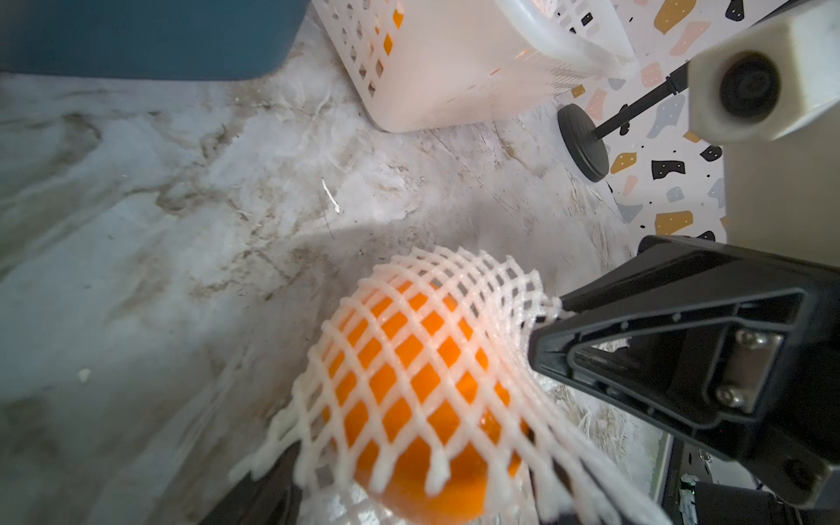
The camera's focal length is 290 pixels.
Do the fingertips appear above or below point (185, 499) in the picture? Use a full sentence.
The fingertips appear above point (185, 499) in the picture.
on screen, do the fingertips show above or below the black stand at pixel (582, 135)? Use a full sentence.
In the photo, the fingertips are below the black stand at pixel (582, 135).
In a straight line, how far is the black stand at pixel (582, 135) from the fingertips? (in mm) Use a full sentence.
The Euclidean distance from the gripper fingertips to the black stand at pixel (582, 135) is 449 mm.
